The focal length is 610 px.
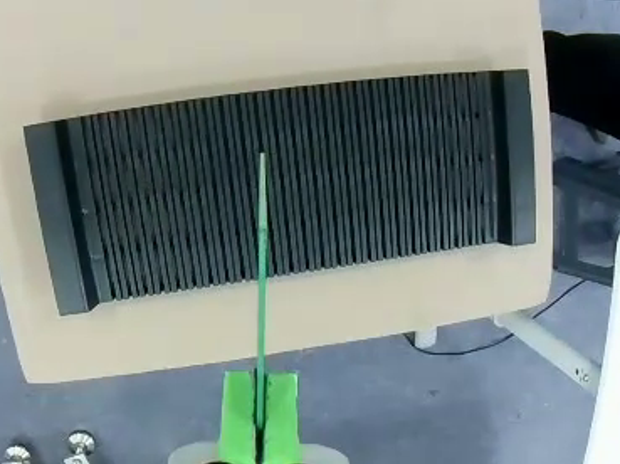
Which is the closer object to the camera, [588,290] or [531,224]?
[531,224]

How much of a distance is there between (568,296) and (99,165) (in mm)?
1530

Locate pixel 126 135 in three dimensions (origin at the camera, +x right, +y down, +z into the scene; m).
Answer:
(-0.165, -0.089, 0.522)

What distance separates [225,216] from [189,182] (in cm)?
4.7

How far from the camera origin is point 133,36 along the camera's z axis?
525mm

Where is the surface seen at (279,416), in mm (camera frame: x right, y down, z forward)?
(-6, 41, 129)

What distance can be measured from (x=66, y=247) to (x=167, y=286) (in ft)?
0.34

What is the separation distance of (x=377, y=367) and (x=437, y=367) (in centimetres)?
18.8

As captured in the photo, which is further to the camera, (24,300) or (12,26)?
(24,300)

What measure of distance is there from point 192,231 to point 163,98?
0.13 m

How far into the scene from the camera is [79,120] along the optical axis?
0.51 meters

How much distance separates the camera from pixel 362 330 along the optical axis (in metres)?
0.63

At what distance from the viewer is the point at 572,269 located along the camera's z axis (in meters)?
1.58

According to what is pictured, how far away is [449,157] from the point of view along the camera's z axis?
1.938 feet

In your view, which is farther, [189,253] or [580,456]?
[580,456]

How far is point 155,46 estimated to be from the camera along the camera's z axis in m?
0.53

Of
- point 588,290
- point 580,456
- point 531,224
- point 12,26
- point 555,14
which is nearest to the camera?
point 12,26

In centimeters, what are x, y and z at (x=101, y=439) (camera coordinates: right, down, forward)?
(-57.8, 58.6, 154.7)

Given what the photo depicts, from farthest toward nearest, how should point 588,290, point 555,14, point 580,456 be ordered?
1. point 580,456
2. point 588,290
3. point 555,14

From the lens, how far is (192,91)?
1.799 feet

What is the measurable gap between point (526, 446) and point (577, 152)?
967 mm

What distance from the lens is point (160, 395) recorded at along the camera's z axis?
155.6 cm

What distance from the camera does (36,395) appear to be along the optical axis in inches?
58.52
